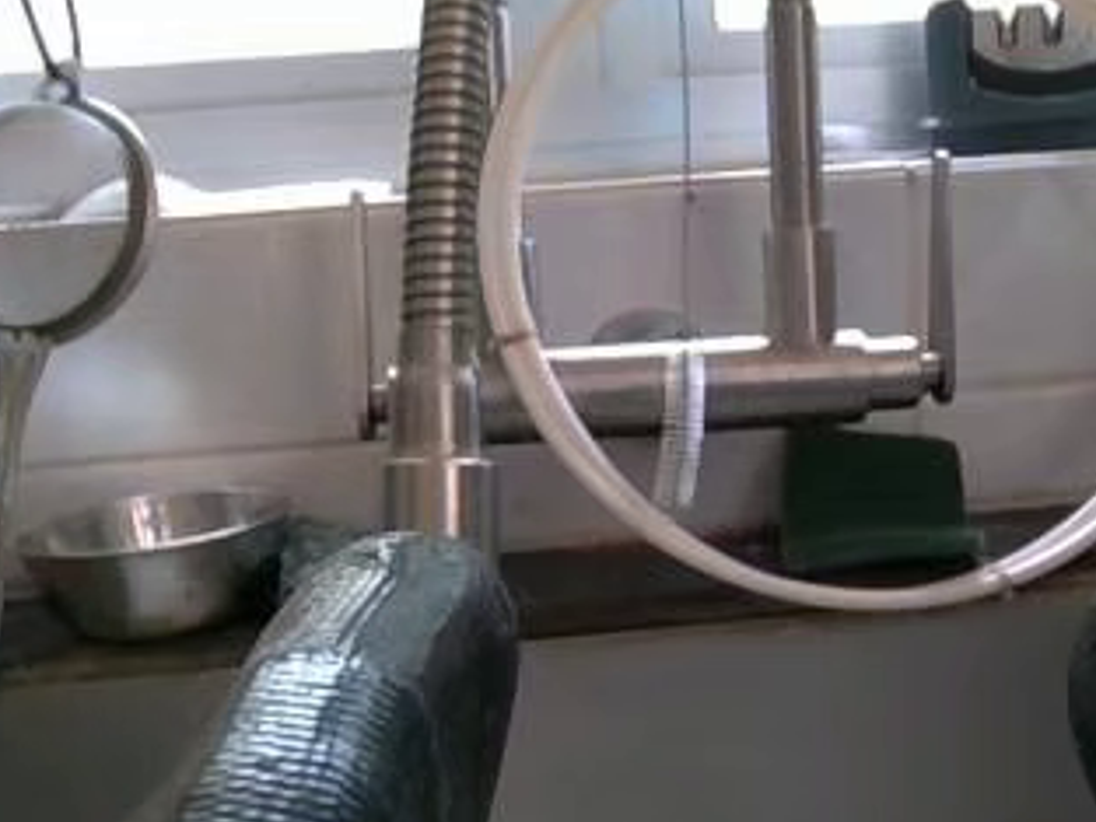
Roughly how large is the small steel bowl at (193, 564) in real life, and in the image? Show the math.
Real size ≈ 7.3 cm
Edges: (33, 575), (282, 559)
Apparent size = √((282 − 33)² + (575 − 559)²) = 250 px
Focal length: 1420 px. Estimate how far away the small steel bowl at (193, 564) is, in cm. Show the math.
Depth = focal length × real size / apparent size = 1420 × 7.3 / 250 = 41.5 cm
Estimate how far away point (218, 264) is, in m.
0.470
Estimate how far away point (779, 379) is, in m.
0.440
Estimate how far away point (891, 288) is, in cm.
46.3
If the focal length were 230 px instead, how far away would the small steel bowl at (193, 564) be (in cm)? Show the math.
Depth = focal length × real size / apparent size = 230 × 7.3 / 250 = 6.7 cm
